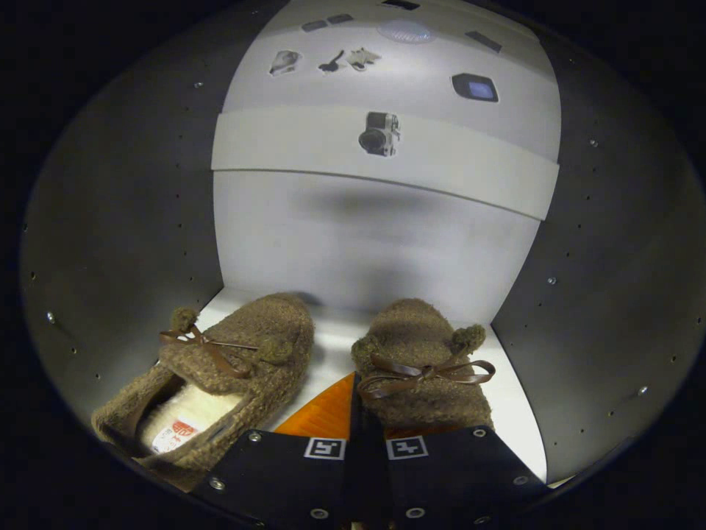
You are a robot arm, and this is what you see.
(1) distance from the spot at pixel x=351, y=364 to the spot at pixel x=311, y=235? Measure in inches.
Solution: 5 inches
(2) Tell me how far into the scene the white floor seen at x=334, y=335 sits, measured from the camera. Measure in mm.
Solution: 224 millimeters
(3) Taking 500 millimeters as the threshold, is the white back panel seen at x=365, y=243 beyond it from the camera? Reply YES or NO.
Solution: NO
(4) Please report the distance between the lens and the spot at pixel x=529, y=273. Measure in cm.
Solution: 20 centimeters
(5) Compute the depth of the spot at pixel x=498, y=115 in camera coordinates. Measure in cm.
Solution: 14 centimeters
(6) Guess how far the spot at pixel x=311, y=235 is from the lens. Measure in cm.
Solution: 22 centimeters
